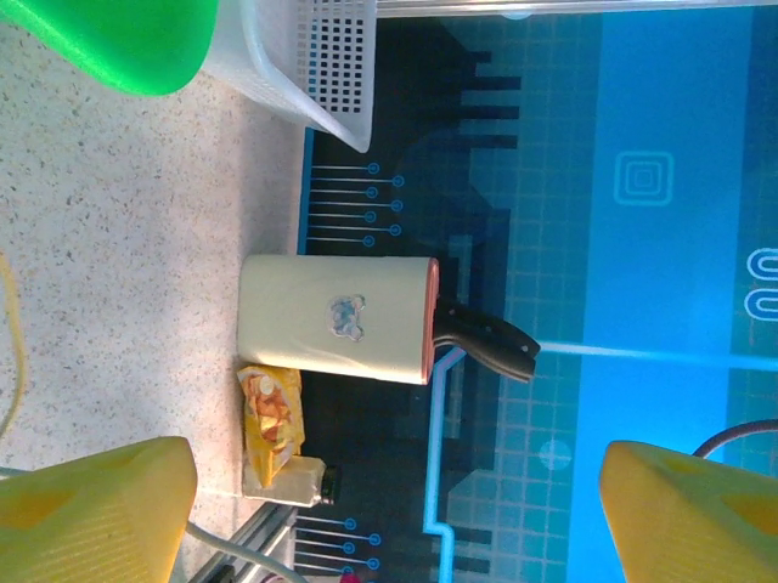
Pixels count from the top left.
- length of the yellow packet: 4.5 inches
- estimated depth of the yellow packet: 20.0 inches
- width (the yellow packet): 2.7 inches
